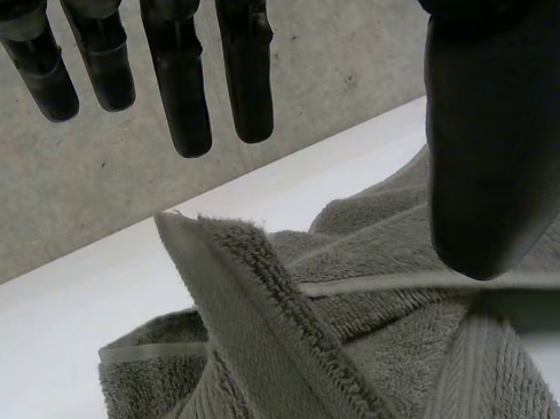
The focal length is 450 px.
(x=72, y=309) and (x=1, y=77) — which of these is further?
(x=1, y=77)

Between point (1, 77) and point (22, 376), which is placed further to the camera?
point (1, 77)

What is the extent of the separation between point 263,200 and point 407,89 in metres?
0.406

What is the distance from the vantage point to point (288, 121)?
74.4cm

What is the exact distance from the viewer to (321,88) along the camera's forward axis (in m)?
0.756

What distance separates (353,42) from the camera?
0.760 meters

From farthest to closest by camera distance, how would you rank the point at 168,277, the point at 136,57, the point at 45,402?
the point at 136,57 > the point at 168,277 > the point at 45,402

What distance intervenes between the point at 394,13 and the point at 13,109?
611 mm

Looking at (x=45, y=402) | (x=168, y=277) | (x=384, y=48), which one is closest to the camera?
(x=45, y=402)

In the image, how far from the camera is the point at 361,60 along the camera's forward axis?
2.533 ft

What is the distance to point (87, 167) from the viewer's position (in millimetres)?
640

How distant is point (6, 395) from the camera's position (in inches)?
12.78

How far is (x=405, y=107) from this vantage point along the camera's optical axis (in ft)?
2.616

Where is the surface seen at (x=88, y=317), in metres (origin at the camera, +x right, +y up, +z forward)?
(-0.180, -0.102, 0.406)

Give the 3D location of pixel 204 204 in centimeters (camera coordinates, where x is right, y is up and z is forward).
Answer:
(-11.1, 0.7, 65.2)

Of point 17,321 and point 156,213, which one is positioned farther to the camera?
point 156,213

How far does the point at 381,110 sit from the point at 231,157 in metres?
0.282

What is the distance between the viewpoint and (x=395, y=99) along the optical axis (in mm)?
812

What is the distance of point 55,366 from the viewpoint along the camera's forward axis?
0.340 m

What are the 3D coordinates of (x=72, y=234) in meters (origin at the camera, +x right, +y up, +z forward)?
(-0.309, -0.037, 0.650)

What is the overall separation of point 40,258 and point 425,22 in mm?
737

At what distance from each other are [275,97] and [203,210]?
0.231m

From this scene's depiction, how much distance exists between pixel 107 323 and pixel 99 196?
0.320 meters
